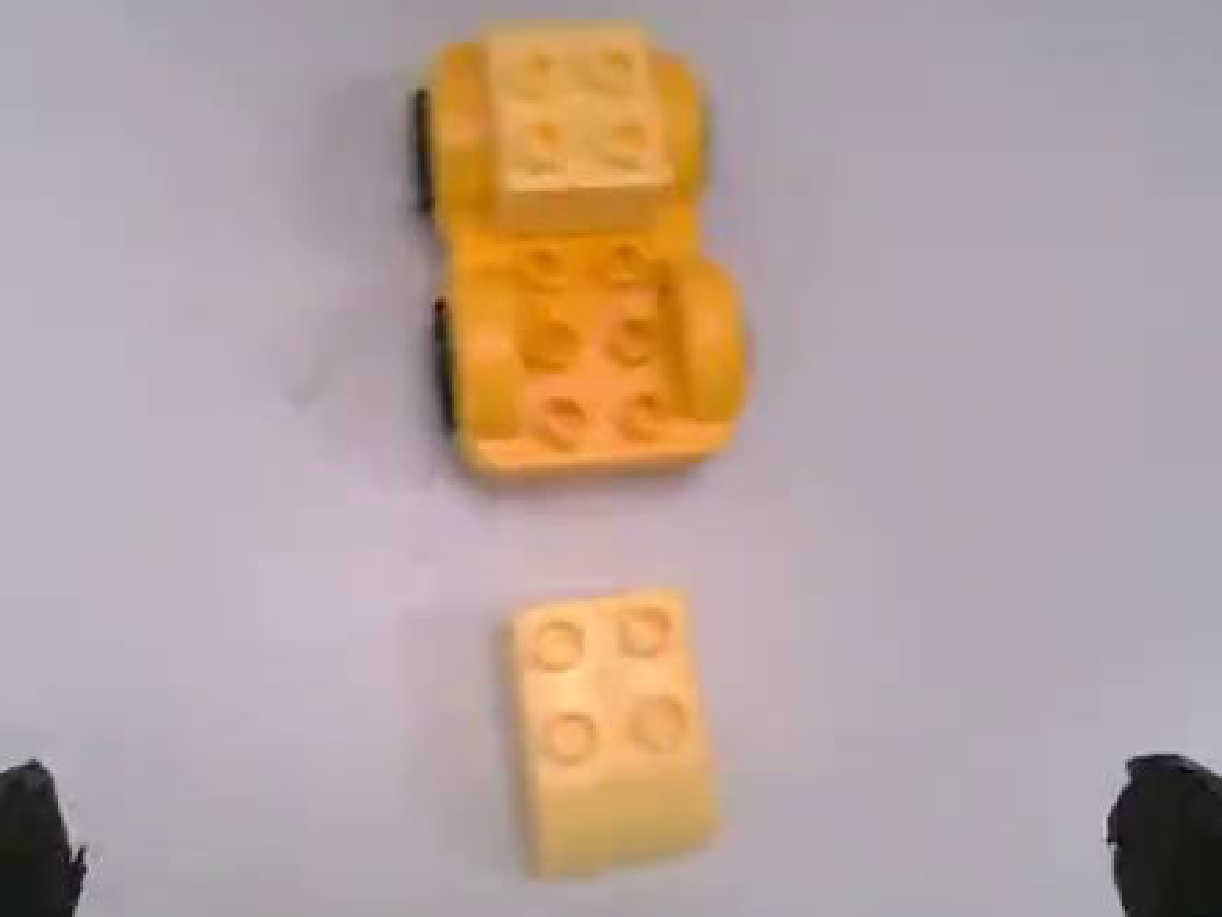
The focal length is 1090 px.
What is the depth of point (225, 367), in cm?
22.2
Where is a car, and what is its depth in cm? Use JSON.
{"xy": [588, 350], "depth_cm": 21.2}
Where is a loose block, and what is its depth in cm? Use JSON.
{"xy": [613, 738], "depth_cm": 19.2}
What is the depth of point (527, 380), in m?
0.21
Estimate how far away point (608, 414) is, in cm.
20.9
